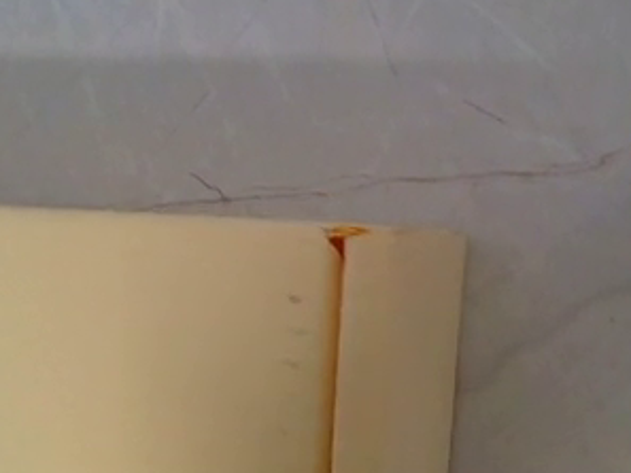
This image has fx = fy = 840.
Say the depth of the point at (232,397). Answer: Estimated at 9.4 cm.
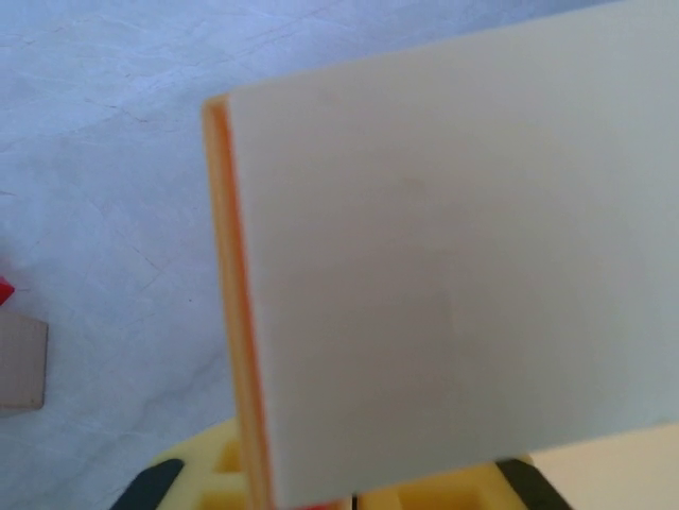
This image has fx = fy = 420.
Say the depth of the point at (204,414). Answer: Estimated at 13.1 cm.
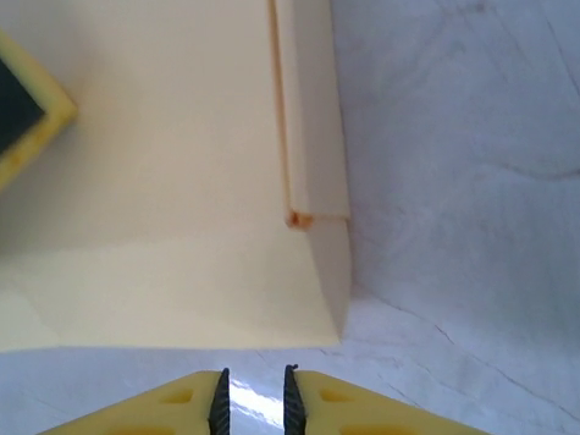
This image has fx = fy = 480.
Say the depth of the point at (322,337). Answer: Estimated at 13.7 cm.
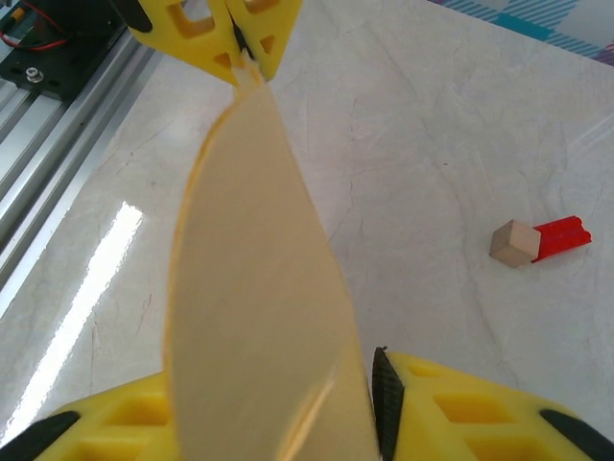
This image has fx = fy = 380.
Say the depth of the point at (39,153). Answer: Estimated at 32.8 cm.
